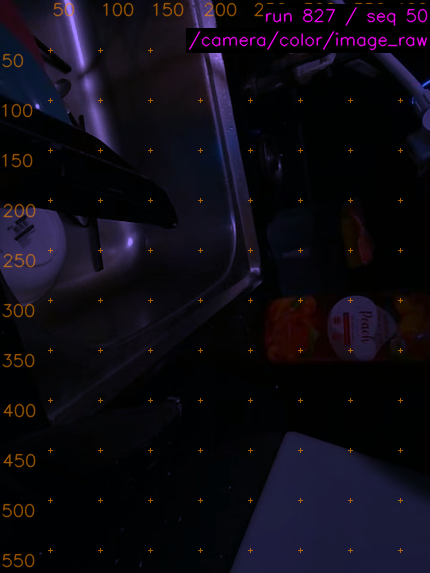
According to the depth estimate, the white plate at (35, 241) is 397 mm from the camera.
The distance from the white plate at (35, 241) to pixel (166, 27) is 340 mm.
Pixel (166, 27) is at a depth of 489 mm.
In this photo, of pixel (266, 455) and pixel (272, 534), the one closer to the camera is pixel (272, 534).
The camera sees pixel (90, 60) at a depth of 538 mm.
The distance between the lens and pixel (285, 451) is 490 mm.
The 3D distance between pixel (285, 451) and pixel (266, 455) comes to 43 mm.
